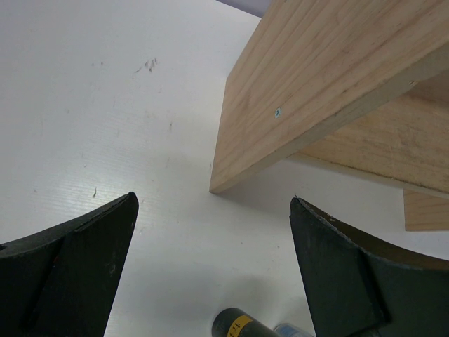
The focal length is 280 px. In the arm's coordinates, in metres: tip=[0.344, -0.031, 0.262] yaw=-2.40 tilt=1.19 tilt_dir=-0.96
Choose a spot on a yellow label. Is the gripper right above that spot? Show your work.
Yellow label: pixel (243, 319)
Where the gripper would land: (162, 231)
Gap right in the image ~ 0.096 m
Gap up in the image ~ -0.103 m
Image right, in the arm's axes = (cos(yaw), sin(yaw)) = (cos(-2.40), sin(-2.40)) = (-0.737, -0.675)
Image up, in the arm's axes = (-sin(yaw), cos(yaw)) = (0.675, -0.737)
Move = gap right * image right + gap up * image up = 0.096 * (-0.737, -0.675) + (-0.103) * (0.675, -0.737) = (-0.140, 0.011) m
Target = tip + move = (0.344, -0.031) + (-0.140, 0.011) = (0.204, -0.020) m
Length of the move = sqrt((-0.140)**2 + 0.011**2) = 0.140 m
Lined up (within 0.02 m)? 0.140 >= 0.02, so no
